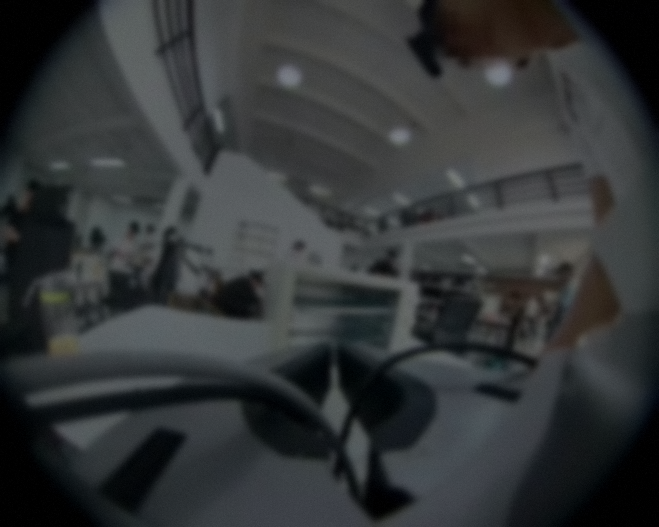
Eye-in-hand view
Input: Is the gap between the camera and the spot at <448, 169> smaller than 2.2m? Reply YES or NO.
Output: NO
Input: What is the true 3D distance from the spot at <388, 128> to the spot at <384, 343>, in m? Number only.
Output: 6.5
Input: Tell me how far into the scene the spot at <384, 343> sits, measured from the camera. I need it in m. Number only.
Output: 0.5
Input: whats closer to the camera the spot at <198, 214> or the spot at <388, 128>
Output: spot at <198, 214>
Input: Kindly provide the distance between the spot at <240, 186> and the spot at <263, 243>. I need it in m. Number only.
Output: 1.5
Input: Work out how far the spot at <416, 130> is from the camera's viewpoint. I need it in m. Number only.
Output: 3.9
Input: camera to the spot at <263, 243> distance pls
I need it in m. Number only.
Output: 3.5
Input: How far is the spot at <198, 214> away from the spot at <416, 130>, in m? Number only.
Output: 6.9
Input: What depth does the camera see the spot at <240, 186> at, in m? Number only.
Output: 3.2
